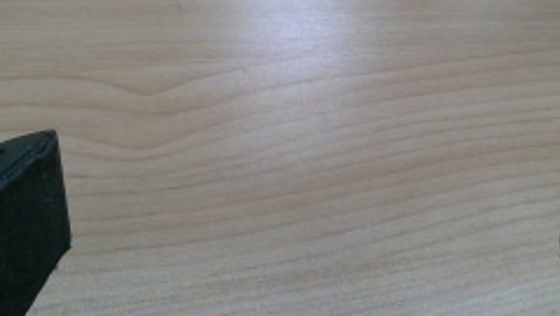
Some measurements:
Prompt: Report the depth value at the surface at (x=272, y=221).
Response: 144 mm

Prompt: Find the real distance, not the image one, between the surface at (x=242, y=143) and the surface at (x=78, y=202).
Response: 52 mm

Prompt: Depth estimate for the surface at (x=439, y=230), please.
Response: 147 mm

Prompt: please estimate depth for the surface at (x=242, y=143)
Response: 162 mm

Prompt: Camera distance of the surface at (x=130, y=136)?
Response: 160 mm

Prompt: What depth does the camera see the surface at (x=399, y=272) at?
Response: 137 mm

Prompt: Based on this photo, what's the distance between the surface at (x=130, y=136) and the surface at (x=439, y=230)?
Response: 98 mm

Prompt: How far does the camera sit from the surface at (x=148, y=193)?
Response: 146 mm

